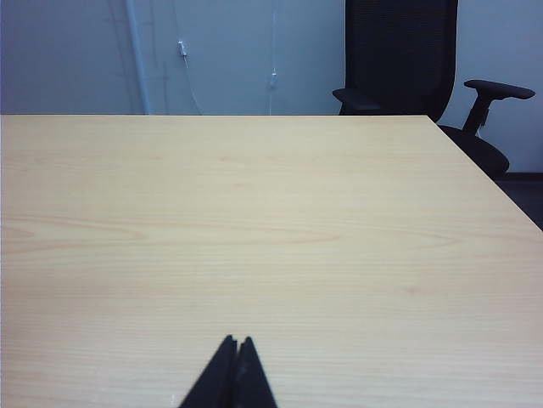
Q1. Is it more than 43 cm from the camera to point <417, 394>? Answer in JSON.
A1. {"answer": false}

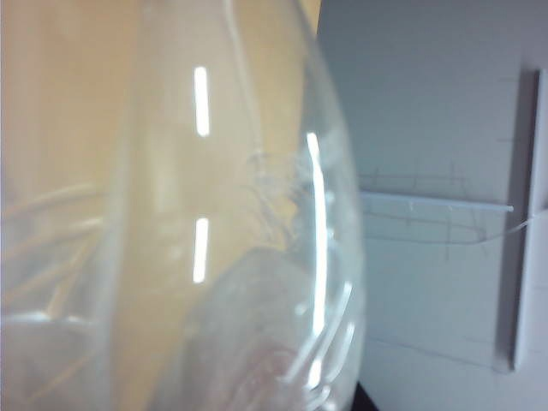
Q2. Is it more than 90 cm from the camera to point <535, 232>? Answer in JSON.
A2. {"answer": true}

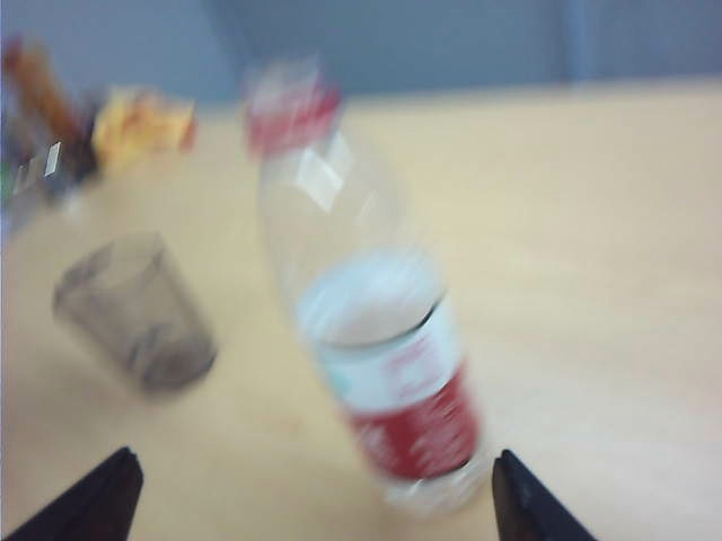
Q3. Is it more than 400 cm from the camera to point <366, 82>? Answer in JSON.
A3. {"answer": false}

